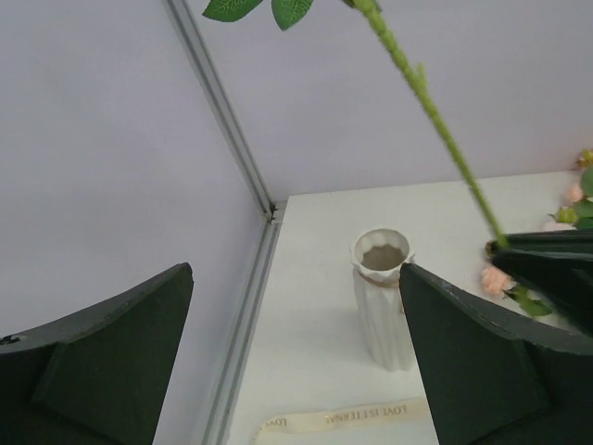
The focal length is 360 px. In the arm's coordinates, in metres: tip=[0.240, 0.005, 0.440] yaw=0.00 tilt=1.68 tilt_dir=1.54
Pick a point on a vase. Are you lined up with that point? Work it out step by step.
Vase: pixel (382, 249)
Spot straight below the gripper: below the picture
Gap right in the picture ≈ 0.038 m
Gap up in the picture ≈ 0.187 m
Picture right, in the arm's axes = (cos(yaw), sin(yaw)) = (cos(0.00), sin(0.00)) = (1.000, 0.000)
Picture up, in the arm's axes = (-sin(yaw), cos(yaw)) = (0.000, 1.000)
Move = gap right · picture right + gap up · picture up = 0.038 · (1.000, 0.000) + 0.187 · (0.000, 1.000) = (0.038, 0.187) m
Goal = tip + move = (0.240, 0.005) + (0.038, 0.187) = (0.278, 0.192) m
Length of the move = √(0.038² + 0.187²) = 0.191 m
Lined up (within 0.02 m)? 0.191 ≥ 0.02, so no
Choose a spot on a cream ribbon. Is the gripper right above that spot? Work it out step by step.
Cream ribbon: pixel (410, 410)
Spot straight below the gripper: below the picture
Gap right in the picture ≈ 0.033 m
Gap up in the picture ≈ 0.082 m
Picture right, in the arm's axes = (cos(yaw), sin(yaw)) = (cos(0.00), sin(0.00)) = (1.000, 0.000)
Picture up, in the arm's axes = (-sin(yaw), cos(yaw)) = (0.000, 1.000)
Move = gap right · picture right + gap up · picture up = 0.033 · (1.000, 0.000) + 0.082 · (0.000, 1.000) = (0.033, 0.082) m
Goal = tip + move = (0.240, 0.005) + (0.033, 0.082) = (0.273, 0.087) m
Length of the move = √(0.033² + 0.082²) = 0.088 m
Lined up (within 0.02 m)? 0.088 ≥ 0.02, so no
